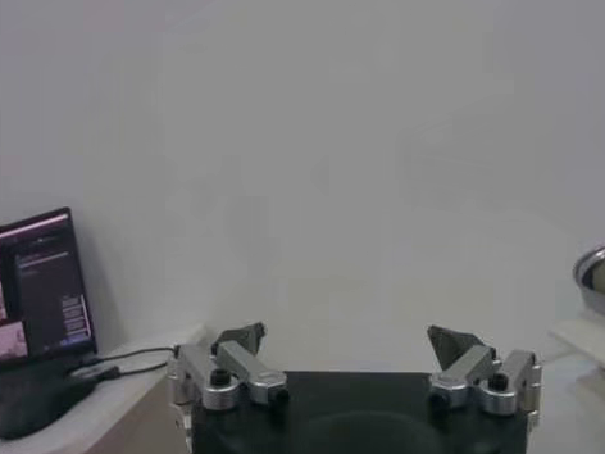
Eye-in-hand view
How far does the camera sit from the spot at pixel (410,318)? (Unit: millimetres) 686 mm
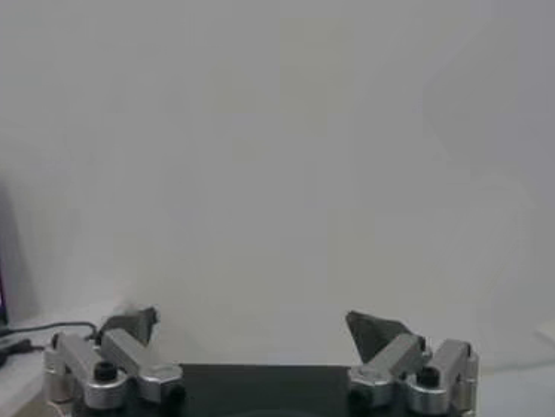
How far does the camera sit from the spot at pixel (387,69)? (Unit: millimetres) 674 mm
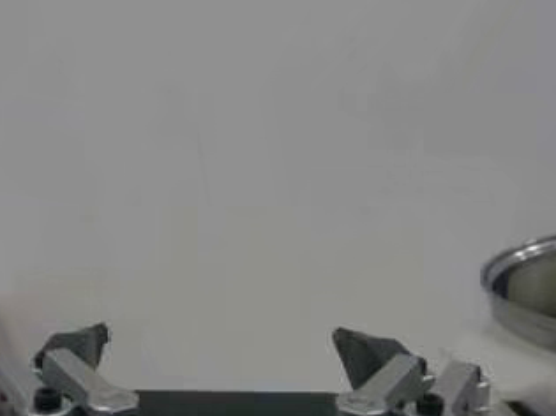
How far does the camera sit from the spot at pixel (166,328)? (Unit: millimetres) 711 mm
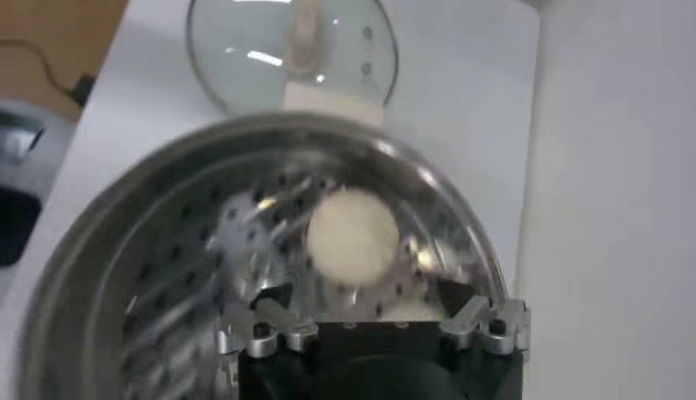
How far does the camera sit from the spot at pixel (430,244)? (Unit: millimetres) 303 mm
